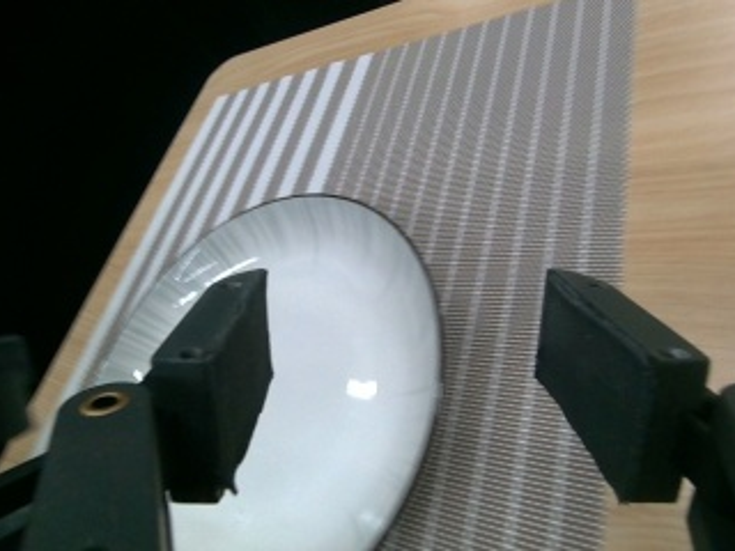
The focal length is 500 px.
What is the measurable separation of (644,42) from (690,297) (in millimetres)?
128

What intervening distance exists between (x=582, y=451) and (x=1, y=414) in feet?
0.633

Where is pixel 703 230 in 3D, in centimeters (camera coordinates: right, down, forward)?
(11.4, -1.5, 16.9)

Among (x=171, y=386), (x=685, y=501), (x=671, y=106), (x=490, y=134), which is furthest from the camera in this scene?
(x=490, y=134)

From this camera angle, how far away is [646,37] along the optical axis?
0.222 metres

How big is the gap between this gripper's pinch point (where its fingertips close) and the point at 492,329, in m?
0.086

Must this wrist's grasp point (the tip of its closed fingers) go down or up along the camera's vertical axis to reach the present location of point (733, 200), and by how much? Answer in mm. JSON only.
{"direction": "up", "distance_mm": 32}

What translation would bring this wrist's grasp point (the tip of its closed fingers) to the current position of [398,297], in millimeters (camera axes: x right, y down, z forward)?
(4, 2, 80)

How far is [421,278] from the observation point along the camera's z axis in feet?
0.579

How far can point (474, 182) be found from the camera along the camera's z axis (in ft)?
0.748

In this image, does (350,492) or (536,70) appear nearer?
(350,492)

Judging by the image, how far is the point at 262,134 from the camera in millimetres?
339

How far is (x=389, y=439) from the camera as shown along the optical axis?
174mm

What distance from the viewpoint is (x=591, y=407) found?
3.41 inches

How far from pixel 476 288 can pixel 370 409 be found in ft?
0.207

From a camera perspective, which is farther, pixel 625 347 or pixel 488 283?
pixel 488 283

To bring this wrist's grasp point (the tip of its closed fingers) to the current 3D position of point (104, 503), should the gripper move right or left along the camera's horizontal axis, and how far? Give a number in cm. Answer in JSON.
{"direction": "left", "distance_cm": 3.4}

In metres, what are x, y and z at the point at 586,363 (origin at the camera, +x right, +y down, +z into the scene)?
(0.039, 0.016, 0.088)

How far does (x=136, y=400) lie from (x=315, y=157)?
247 mm

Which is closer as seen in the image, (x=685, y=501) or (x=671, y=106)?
(x=685, y=501)

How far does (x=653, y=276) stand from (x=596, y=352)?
104mm

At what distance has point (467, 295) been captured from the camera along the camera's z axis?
201 millimetres

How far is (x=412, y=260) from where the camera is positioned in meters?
0.182

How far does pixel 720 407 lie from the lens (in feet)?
0.221

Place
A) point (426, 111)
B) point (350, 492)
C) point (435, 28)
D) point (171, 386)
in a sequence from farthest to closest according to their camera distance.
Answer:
point (435, 28) > point (426, 111) > point (350, 492) > point (171, 386)

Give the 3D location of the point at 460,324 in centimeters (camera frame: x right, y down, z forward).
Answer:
(3.6, 1.9, 19.6)

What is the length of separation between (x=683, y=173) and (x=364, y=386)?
14.3 centimetres
